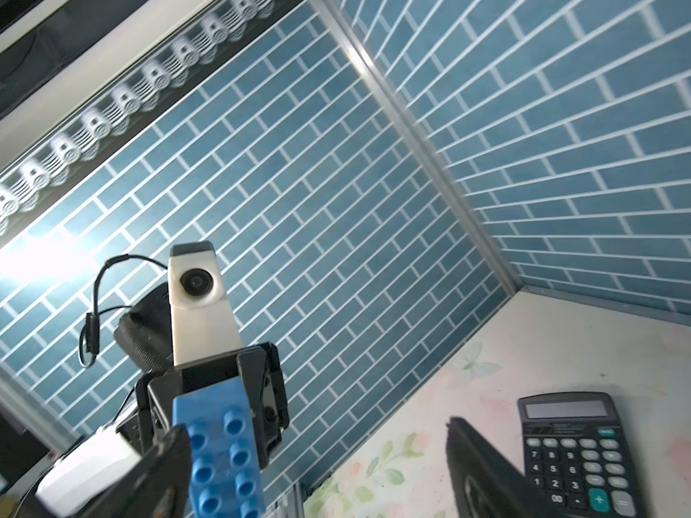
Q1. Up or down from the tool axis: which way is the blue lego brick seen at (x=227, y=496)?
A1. Down

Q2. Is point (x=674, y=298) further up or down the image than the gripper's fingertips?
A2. Up

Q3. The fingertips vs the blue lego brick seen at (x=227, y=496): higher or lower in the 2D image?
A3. Higher

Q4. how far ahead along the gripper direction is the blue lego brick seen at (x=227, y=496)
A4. Roughly 0.011 m

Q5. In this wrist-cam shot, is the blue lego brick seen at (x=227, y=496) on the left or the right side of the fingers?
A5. Left

